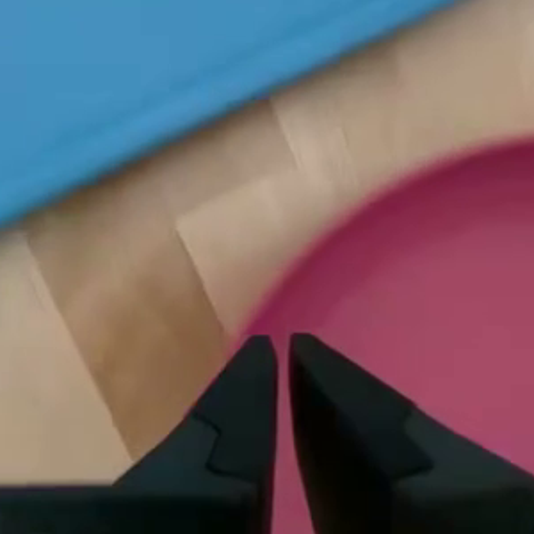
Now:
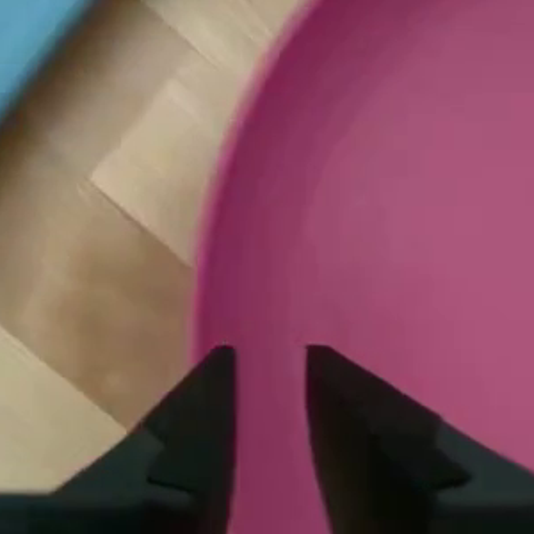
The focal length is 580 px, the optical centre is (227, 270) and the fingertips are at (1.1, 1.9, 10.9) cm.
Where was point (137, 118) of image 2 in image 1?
[230, 191]
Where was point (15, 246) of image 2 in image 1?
[96, 243]
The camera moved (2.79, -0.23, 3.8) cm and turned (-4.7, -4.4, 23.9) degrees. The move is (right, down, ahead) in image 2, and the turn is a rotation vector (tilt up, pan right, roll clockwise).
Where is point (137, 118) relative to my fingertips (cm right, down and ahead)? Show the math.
In image 1: (230, 191)
Lens distortion: small
Corrected for the turn = (230, 191) rotated by (4.7, 4.4, -23.9) degrees = (231, 140)
Disparity in x = 231 - 137 = 94 px
Pixels from centre = 231 - 227 = 4 px
Depth = (focal length × move right - pixels from centre × move ahead) / disparity = (580 × 2.79 - 4 × 3.8) / 94 = (1618.2 - 15.2) / 94 = 1603 / 94 = 17.1 cm
Right of the camera = (x - centre x) × depth / focal length = (137 - 227) × 17.1 / 580 = -2.7 cm
Down from the camera = (y - centre y) × depth / focal length = (118 - 270) × 17.1 / 580 = -4.5 cm
From the fingertips = (right, down, depth) - fingertips = (-2.7, -4.5, 17.1) - (1.1, 1.9, 10.9) = (-3.8, -6.4, 6.2) cm
Would closing now pinch that exact spot? no
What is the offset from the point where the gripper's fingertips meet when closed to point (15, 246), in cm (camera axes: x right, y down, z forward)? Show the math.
In image 1: (96, 243)
Lens distortion: small
Corrected for the turn = (96, 243) rotated by (4.7, 4.4, -23.9) degrees = (131, 243)
Disparity in x = 131 - 15 = 116 px
Pixels from centre = 131 - 227 = -96 px
Depth = (focal length × move right - pixels from centre × move ahead) / disparity = (580 × 2.79 - (-96) × 3.8) / 116 = (1618.2 - (-364.8)) / 116 = 1983 / 116 = 17.1 cm
Right of the camera = (x - centre x) × depth / focal length = (15 - 227) × 17.1 / 580 = -6.3 cm
Down from the camera = (y - centre y) × depth / focal length = (246 - 270) × 17.1 / 580 = -0.7 cm
From the fingertips = (right, down, depth) - fingertips = (-6.3, -0.7, 17.1) - (1.1, 1.9, 10.9) = (-7.4, -2.6, 6.2) cm
Would closing now pinch that exact spot? no
